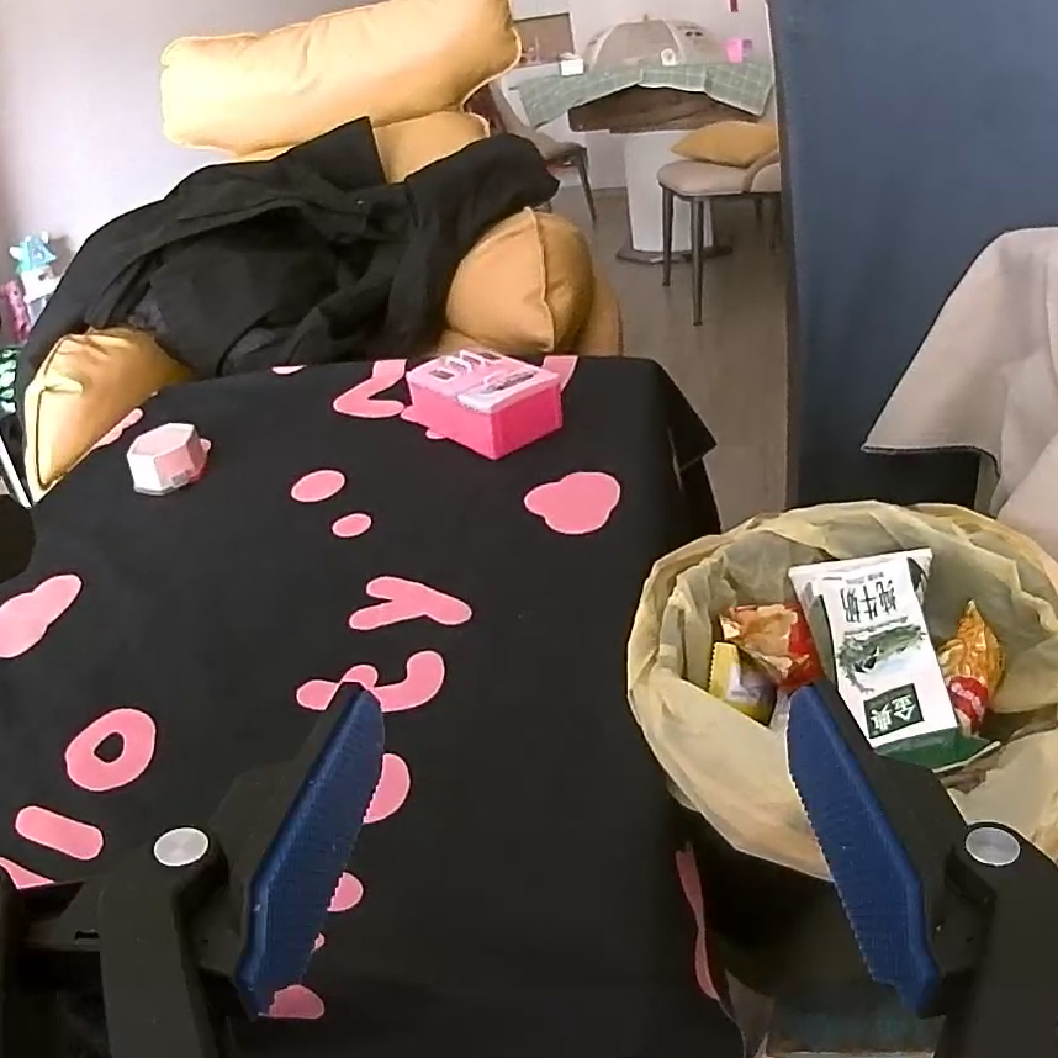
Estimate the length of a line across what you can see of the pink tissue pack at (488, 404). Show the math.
Actual size ≈ 12.6 cm
Endpoints: (407, 380), (559, 425)
Size in the image = √((559 - 407)² + (425 - 380)²) = 159 px
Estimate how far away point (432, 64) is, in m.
1.09
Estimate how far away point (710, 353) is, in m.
2.10
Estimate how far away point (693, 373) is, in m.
2.00
